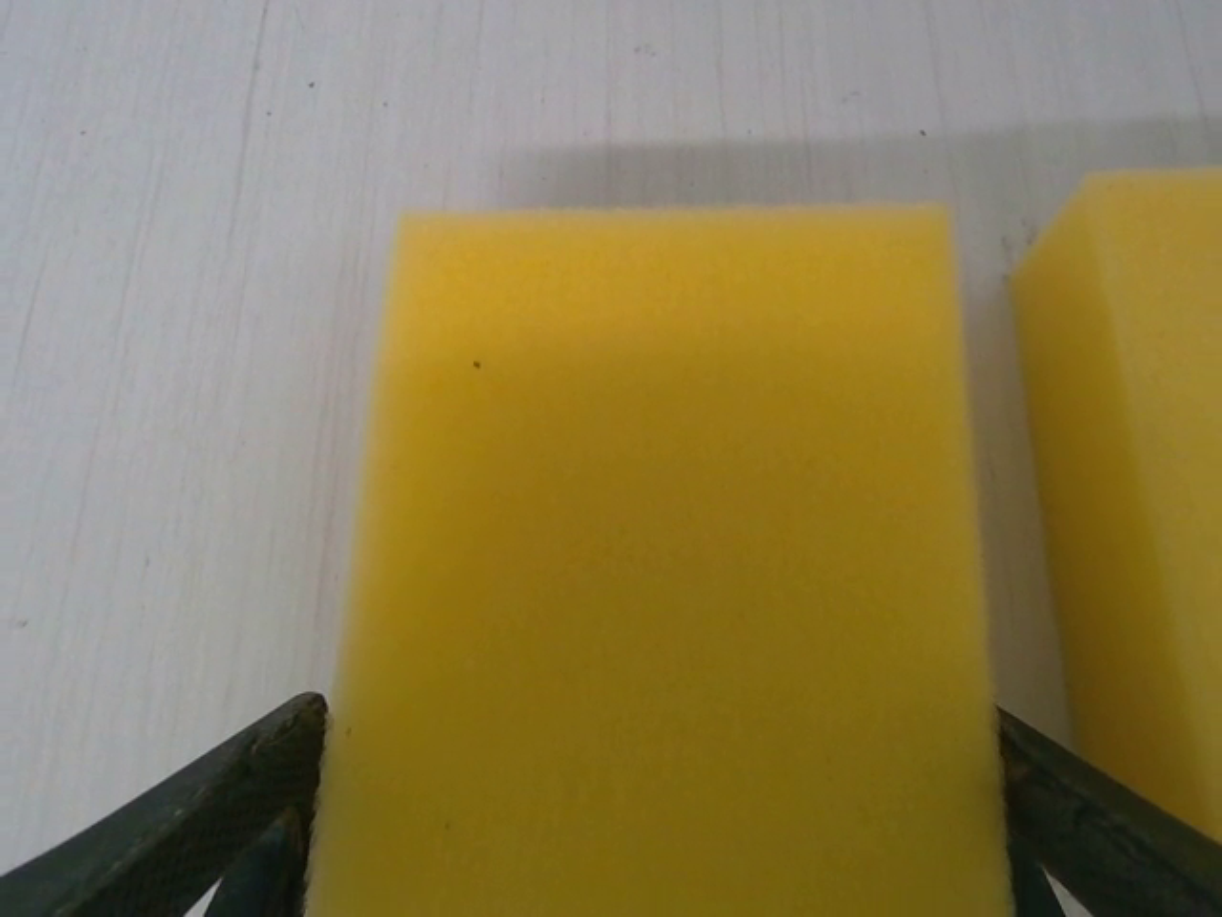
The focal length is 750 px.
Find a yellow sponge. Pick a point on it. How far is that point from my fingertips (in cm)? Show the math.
Where the fingertips would meet: pixel (634, 732), depth: about 9.5 cm
Yellow sponge: pixel (663, 658), depth: about 8.0 cm
Forward = object depth - fingertip depth = 8.0 - 9.5 = -1.5 cm
Right of the fingertips: about 0.3 cm
Down from the fingertips: about -1.4 cm
Straight-line distance = sqrt(forward^2 + right^2 + down^2) = sqrt((-1.5)^2 + 0.3^2 + (-1.4)^2) = 2.1 cm
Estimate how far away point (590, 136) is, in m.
0.133
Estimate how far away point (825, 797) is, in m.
0.076
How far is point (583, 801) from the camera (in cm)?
7.7
